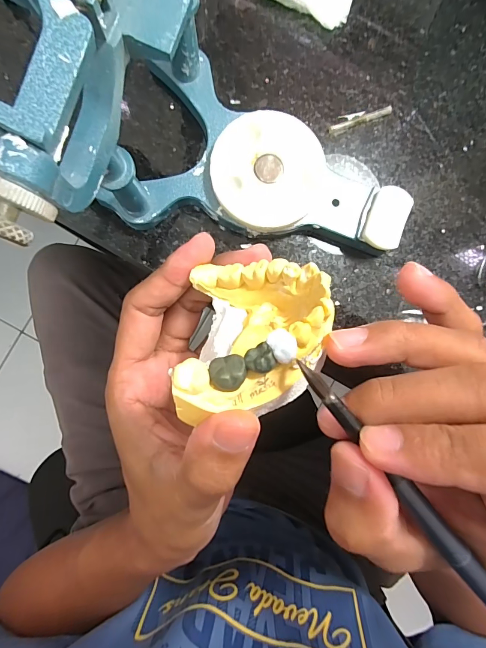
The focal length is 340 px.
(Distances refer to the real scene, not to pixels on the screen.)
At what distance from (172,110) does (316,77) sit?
0.08 metres

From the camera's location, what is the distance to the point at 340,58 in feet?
0.60

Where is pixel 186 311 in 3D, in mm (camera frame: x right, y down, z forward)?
(-27, -6, 164)

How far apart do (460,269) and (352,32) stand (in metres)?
0.14

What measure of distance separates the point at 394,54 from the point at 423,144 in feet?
0.17

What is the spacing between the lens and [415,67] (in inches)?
7.31

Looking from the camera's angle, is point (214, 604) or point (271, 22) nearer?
point (271, 22)

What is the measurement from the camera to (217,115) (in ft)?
0.55

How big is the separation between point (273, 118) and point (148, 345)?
12.4cm

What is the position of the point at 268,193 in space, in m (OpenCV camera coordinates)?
(0.013, -0.064, 0.166)

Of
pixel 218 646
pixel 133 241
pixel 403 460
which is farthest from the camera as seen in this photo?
pixel 218 646

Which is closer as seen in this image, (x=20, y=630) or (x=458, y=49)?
(x=458, y=49)

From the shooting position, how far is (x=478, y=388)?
3.78 inches

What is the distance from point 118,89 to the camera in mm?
106

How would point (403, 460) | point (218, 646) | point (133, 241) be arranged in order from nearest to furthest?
1. point (403, 460)
2. point (133, 241)
3. point (218, 646)

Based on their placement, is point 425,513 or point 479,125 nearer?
point 425,513

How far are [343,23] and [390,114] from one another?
2.14 inches

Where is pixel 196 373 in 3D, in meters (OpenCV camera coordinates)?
(-0.014, 0.016, 0.105)

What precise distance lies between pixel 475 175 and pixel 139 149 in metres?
0.18

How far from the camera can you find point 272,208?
6.60 inches

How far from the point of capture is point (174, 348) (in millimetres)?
170

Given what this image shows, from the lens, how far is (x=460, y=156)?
0.19m

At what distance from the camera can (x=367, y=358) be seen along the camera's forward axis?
0.11 meters
